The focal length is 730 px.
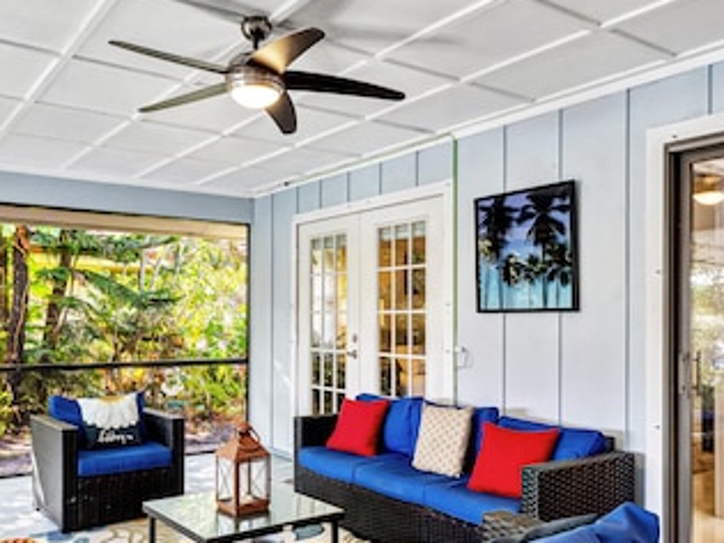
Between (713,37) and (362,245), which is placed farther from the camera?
(362,245)

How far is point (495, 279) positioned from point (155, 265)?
5019 mm

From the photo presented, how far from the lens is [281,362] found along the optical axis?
6.77 meters

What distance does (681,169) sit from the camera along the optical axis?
3.77 metres

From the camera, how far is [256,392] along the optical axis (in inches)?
280

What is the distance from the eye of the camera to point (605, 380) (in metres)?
3.95

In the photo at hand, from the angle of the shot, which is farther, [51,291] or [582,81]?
[51,291]

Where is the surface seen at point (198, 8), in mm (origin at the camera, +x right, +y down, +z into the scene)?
(-651, -1039, 2902)

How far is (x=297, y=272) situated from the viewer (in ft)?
21.4

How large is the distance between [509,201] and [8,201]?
13.1 feet

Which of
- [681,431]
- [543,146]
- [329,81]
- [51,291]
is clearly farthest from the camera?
[51,291]

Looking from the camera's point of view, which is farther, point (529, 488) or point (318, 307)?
point (318, 307)

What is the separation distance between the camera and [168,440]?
477cm

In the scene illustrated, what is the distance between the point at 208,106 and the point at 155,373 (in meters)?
4.26

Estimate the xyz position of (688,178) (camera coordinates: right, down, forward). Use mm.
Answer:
(1626, -461, 3754)

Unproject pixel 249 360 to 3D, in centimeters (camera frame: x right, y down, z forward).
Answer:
(-112, 88, 714)

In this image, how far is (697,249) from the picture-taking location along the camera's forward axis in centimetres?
374

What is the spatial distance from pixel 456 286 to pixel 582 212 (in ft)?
3.52

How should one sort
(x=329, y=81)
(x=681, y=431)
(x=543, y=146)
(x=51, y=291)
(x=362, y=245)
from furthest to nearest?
(x=51, y=291), (x=362, y=245), (x=543, y=146), (x=681, y=431), (x=329, y=81)

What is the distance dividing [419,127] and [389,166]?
0.75m

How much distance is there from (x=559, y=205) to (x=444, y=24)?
58.7 inches

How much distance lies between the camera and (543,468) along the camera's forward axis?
331 cm

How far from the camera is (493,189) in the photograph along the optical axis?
4.68 m
